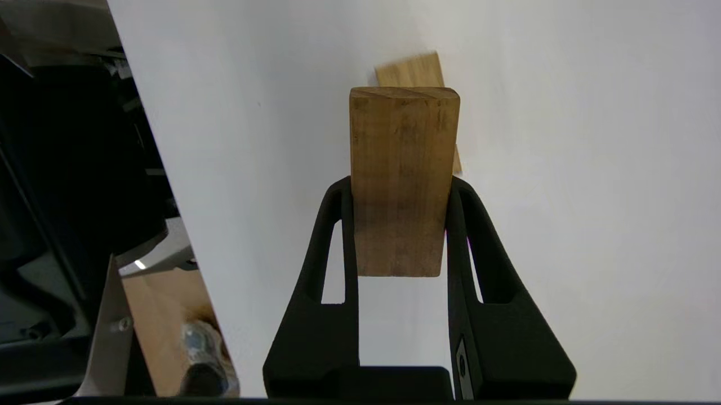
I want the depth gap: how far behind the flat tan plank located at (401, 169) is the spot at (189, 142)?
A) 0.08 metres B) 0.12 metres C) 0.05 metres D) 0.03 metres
B
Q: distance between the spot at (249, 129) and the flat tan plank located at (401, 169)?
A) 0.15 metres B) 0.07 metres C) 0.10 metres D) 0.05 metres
A
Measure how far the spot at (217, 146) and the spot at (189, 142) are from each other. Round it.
0.02 metres.
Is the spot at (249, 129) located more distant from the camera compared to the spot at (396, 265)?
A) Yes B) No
A
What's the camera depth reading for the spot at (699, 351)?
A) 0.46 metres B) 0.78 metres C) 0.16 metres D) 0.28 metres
D
